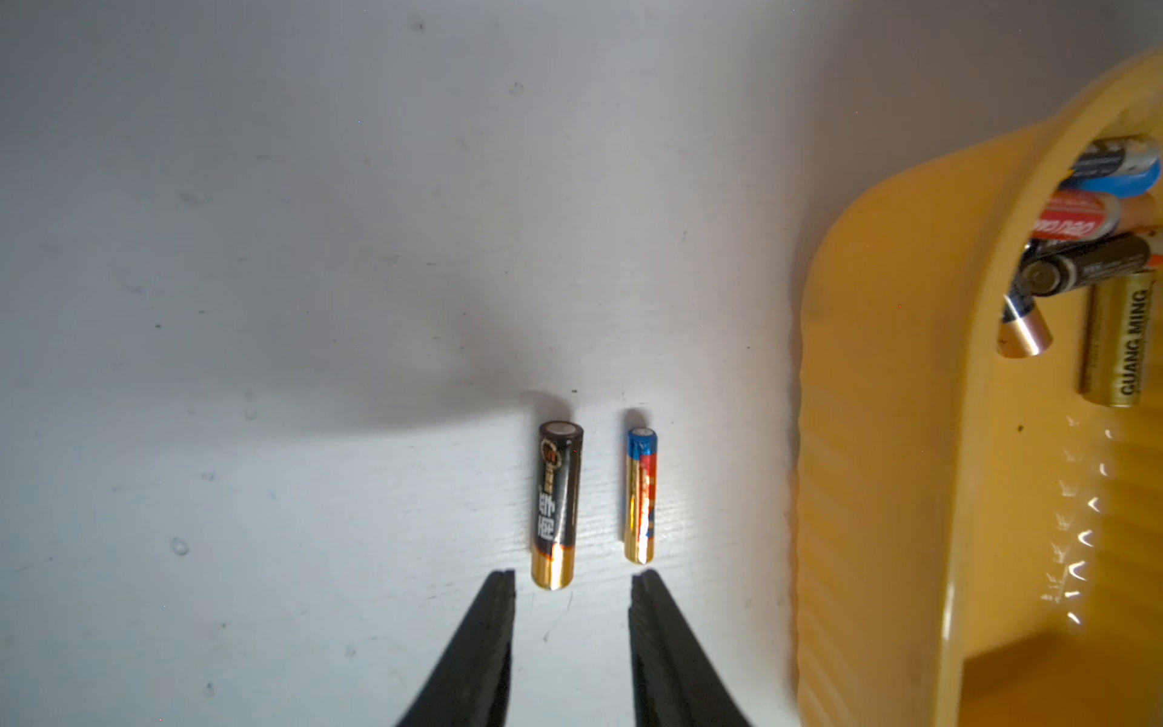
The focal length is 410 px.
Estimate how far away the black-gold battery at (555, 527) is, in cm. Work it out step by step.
Actual size ≈ 5.1 cm
Edge pixels: (552, 590), (561, 420)
Size in the image = √((561 − 552)² + (590 − 420)²) = 170 px
Distance = focal length × actual size ÷ size in the image = 410 × 5.1 ÷ 170 = 12.3 cm
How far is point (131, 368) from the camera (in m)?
0.110
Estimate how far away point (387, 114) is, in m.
0.109
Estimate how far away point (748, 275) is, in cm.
13.2
